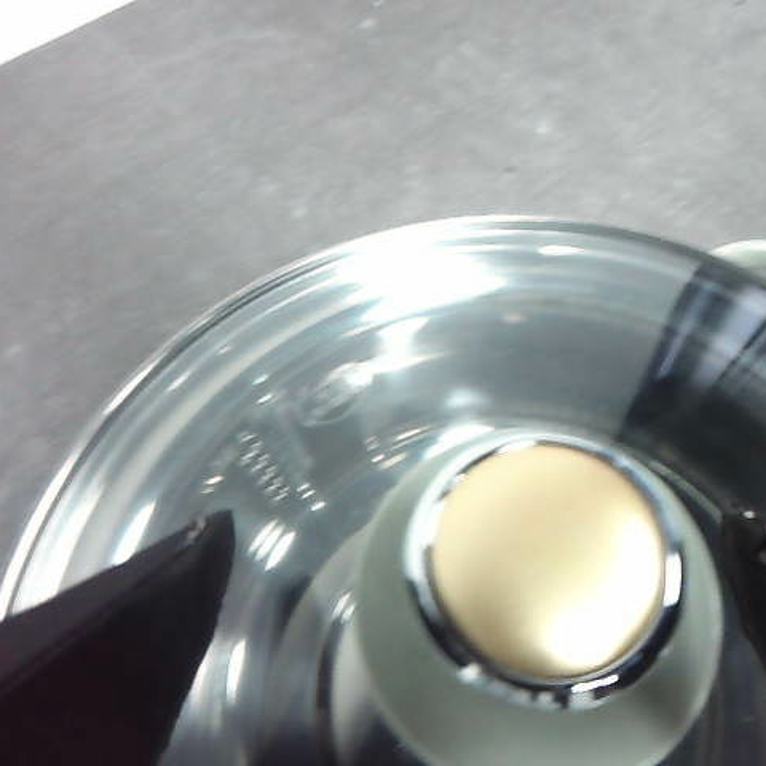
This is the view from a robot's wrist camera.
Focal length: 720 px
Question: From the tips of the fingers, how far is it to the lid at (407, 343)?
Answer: about 10.4 cm

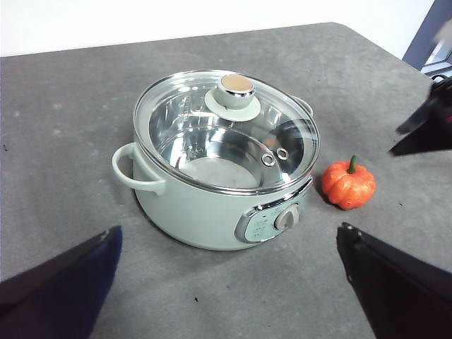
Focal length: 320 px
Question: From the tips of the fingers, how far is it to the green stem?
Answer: about 42.5 cm

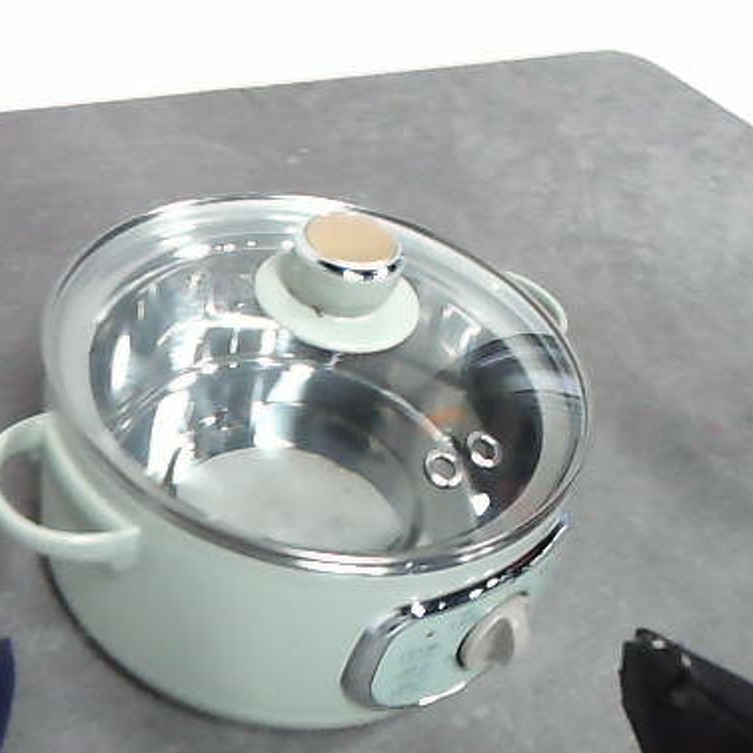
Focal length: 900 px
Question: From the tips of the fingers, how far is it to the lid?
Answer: about 36.4 cm

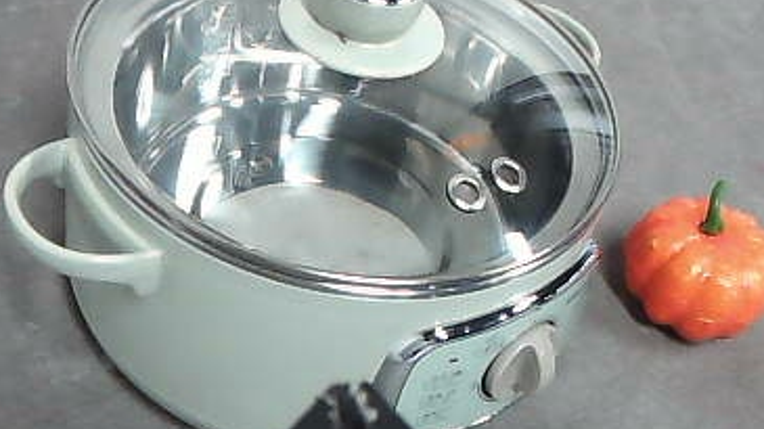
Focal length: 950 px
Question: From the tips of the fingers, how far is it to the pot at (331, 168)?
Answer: about 40.0 cm

